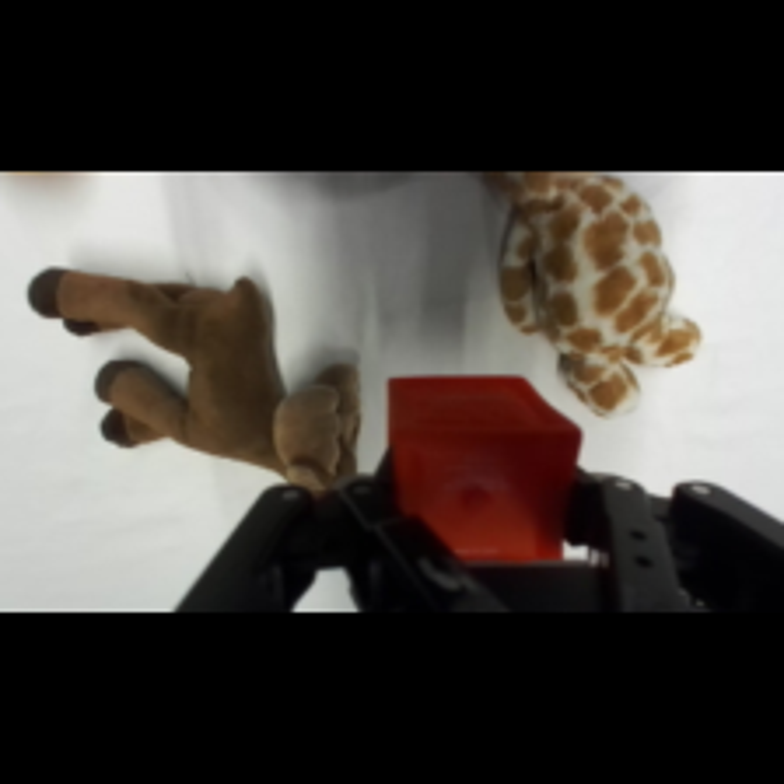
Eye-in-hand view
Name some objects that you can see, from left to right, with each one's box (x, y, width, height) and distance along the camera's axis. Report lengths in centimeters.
- brown plush toy: [28, 270, 332, 220]; 26.5 cm
- giraffe plush toy: [486, 172, 214, 244]; 23.7 cm

